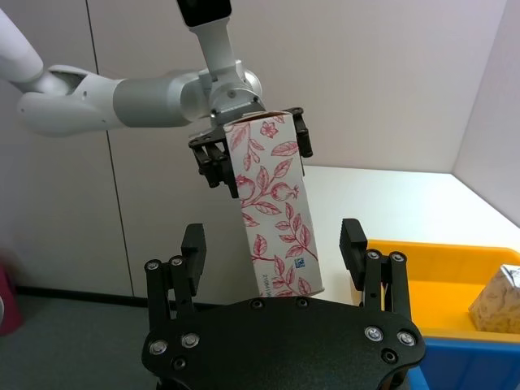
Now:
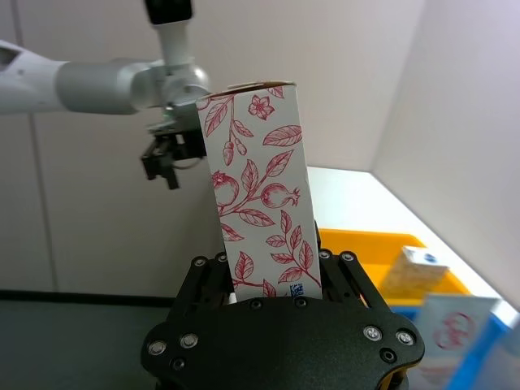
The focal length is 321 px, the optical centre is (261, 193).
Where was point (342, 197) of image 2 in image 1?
[418, 203]
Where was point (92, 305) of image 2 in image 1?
hidden
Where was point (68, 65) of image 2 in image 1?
[125, 83]
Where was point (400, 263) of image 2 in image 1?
[498, 285]
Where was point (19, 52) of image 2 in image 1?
[85, 75]
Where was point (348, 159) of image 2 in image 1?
[425, 160]
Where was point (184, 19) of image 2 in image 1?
[220, 17]
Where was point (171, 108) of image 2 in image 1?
[214, 115]
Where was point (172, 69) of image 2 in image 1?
[217, 74]
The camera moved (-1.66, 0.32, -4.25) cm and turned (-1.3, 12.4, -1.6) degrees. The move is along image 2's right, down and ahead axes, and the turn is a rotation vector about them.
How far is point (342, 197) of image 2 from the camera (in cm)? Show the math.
Match in image 1: (418, 203)
Lens distortion: small
With the camera's turn undone = (418, 203) rotated by (1.3, -12.4, 1.6) degrees = (339, 198)
Disparity in x = 339 - 342 = -3 px, too small to triangulate
Estimated depth ≈ 85.8 cm
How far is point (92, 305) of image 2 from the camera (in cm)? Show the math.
Match in image 1: hidden, so can't triangulate
Estimated depth ≈ 121.0 cm
